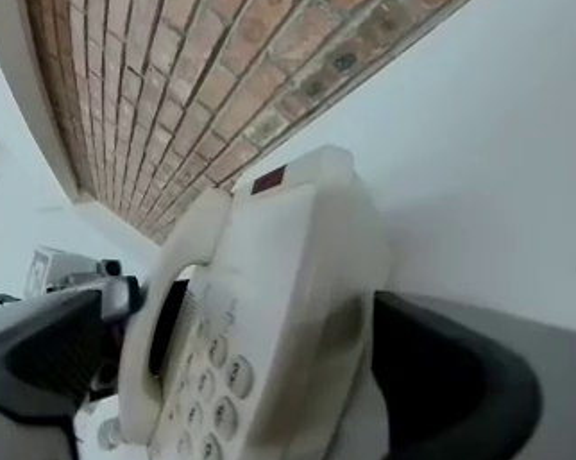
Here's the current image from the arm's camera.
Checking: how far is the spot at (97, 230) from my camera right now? 68.7 in.
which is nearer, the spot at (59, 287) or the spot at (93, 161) The spot at (59, 287).
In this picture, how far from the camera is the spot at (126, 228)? 73.1 in.
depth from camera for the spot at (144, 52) 14.7 in.
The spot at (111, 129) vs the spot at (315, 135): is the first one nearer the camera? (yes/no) No.
